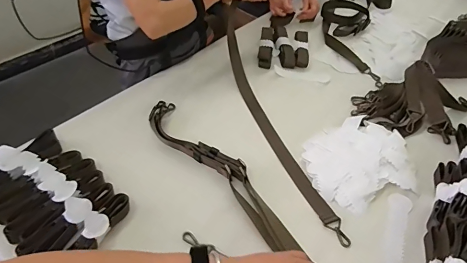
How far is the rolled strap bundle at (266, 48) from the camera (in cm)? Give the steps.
Opposite edges: (269, 27), (263, 68)
Real span ≈ 13.3 cm
Span in pixels = √((269 - 263)² + (68 - 27)²) = 41 px
Focal length ≈ 360 px
Distance from the camera = focal length · real span / span in pixels = 360 · 13.3 / 41 = 116.8 cm
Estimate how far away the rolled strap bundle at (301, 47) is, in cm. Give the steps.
Opposite edges: (301, 31), (302, 68)
Real span ≈ 11.9 cm
Span in pixels = √((302 - 301)² + (68 - 31)²) = 37 px
Distance from the camera = focal length · real span / span in pixels = 360 · 11.9 / 37 = 115.8 cm
